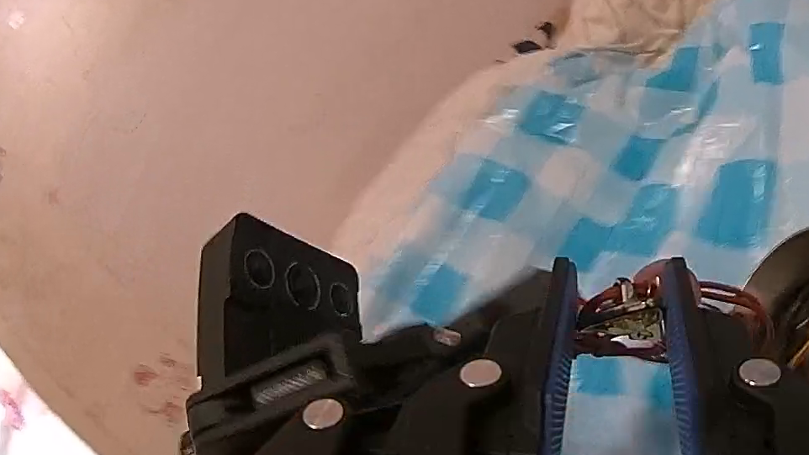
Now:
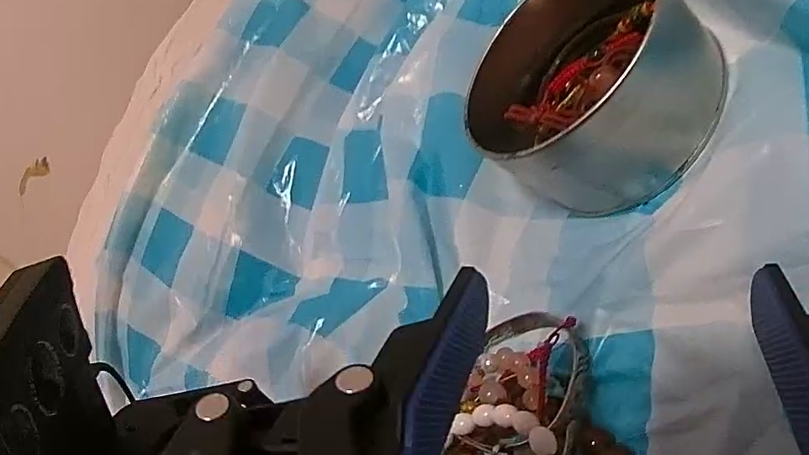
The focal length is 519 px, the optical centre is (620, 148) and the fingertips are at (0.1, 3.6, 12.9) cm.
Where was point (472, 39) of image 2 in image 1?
[711, 262]
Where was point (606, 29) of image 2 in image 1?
out of view
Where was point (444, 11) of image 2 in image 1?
[680, 223]
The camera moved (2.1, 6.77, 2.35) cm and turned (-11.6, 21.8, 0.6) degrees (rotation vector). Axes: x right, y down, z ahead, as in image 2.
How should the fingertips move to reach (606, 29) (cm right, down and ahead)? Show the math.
Match in image 1: out of view, so can't triangulate
Estimated depth: about 23.2 cm
Right of the camera: about -0.6 cm
Down from the camera: about -5.5 cm
Offset = (right, down, depth) - fingertips = (-0.6, -5.5, 23.2) - (0.1, 3.6, 12.9) = (-0.7, -9.1, 10.3) cm
Would closing now pinch that exact spot? no
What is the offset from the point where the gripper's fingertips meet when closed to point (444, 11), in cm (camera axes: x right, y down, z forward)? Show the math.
Match in image 1: (680, 223)
Lens distortion: too large to triangulate
Estimated depth: about 30.5 cm
Right of the camera: about -11.1 cm
Down from the camera: about -8.6 cm
Offset = (right, down, depth) - fingertips = (-11.1, -8.6, 30.5) - (0.1, 3.6, 12.9) = (-11.2, -12.2, 17.6) cm
Would closing now pinch that exact spot? no
